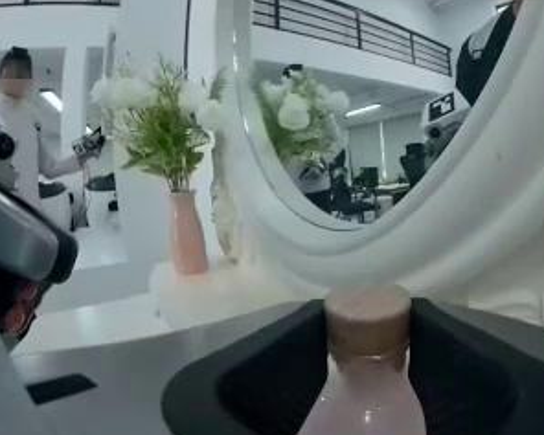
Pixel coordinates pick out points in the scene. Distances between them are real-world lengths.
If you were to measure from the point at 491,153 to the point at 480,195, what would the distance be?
0.017m

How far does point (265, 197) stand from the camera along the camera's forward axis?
0.324 m

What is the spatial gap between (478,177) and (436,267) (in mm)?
47

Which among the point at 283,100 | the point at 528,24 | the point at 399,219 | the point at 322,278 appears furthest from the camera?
the point at 283,100

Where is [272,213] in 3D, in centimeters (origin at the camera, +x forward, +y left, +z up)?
(29.6, -0.1, 0.4)

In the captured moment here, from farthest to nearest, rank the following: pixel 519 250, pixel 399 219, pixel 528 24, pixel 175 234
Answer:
pixel 175 234, pixel 399 219, pixel 519 250, pixel 528 24

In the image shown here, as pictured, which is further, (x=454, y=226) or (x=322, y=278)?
(x=322, y=278)

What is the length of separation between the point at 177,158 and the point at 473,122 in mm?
383

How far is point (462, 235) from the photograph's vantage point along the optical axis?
0.094 meters

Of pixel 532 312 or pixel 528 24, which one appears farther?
pixel 532 312

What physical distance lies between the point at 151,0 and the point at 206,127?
35.64 inches

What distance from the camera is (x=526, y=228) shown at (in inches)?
2.78

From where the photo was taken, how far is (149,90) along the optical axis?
321 mm

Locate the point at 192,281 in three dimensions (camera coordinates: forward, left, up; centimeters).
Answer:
(44.3, 12.2, -9.7)

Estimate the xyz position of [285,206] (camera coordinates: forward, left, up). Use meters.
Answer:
(0.306, -0.014, 0.012)

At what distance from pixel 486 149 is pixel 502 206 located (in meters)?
0.022

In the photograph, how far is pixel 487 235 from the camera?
0.275ft

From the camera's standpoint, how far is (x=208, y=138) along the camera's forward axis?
365 millimetres

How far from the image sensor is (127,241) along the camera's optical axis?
3.230 ft

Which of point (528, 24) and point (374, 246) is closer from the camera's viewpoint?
point (528, 24)

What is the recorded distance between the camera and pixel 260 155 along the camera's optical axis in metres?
0.371

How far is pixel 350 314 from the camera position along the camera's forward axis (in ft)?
0.325

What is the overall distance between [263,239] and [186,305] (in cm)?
15.1
